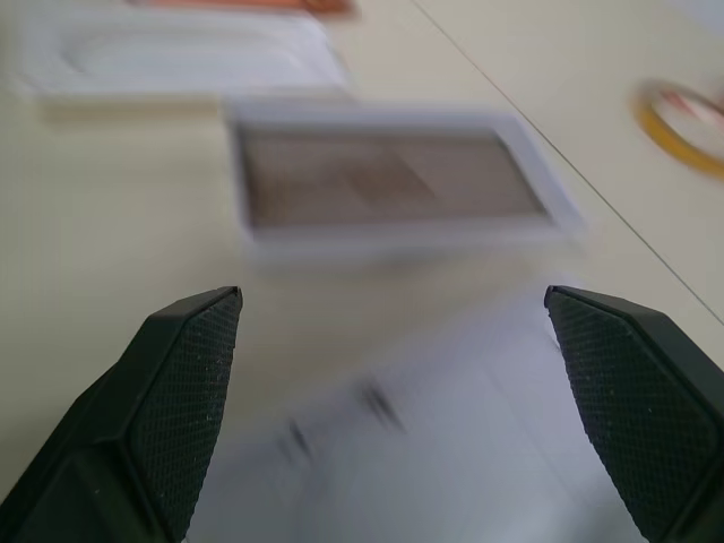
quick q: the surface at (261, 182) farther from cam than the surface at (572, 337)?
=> Yes
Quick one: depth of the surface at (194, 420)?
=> 0.073 metres
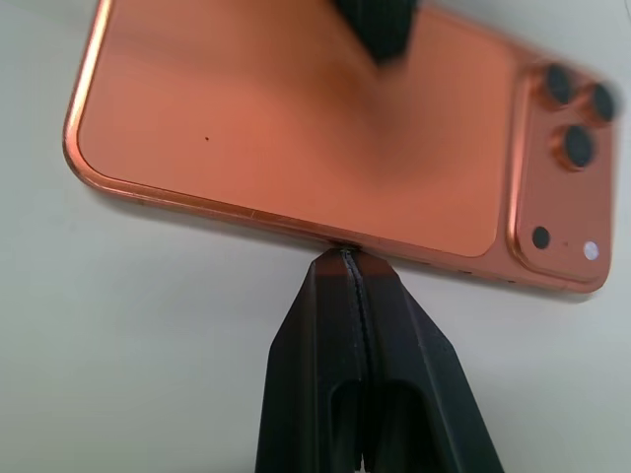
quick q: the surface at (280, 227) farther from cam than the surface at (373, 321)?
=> Yes
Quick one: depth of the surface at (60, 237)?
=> 0.085 metres
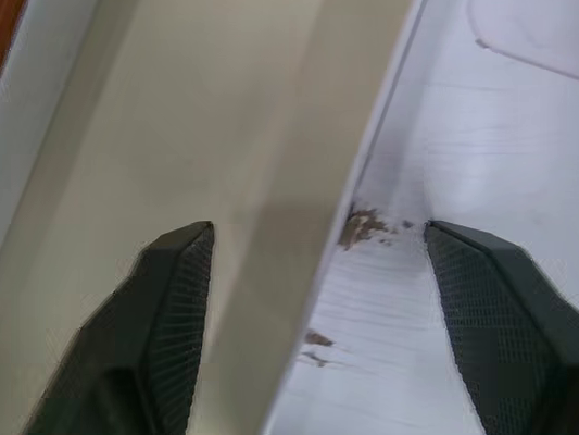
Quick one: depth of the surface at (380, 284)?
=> 0.108 metres
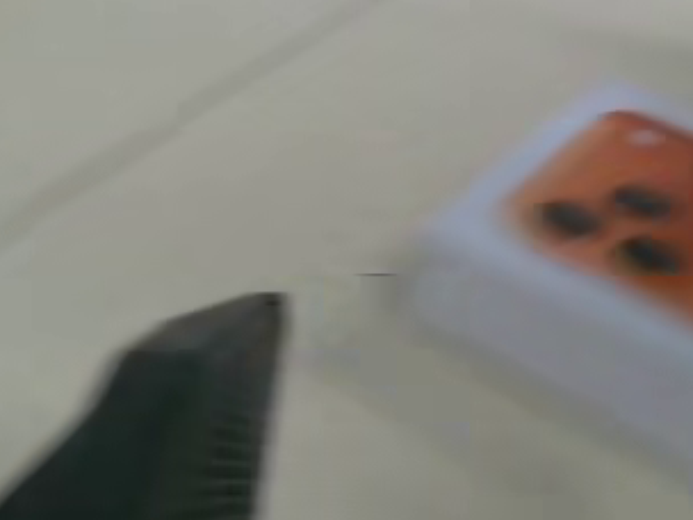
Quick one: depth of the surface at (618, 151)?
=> 0.222 metres
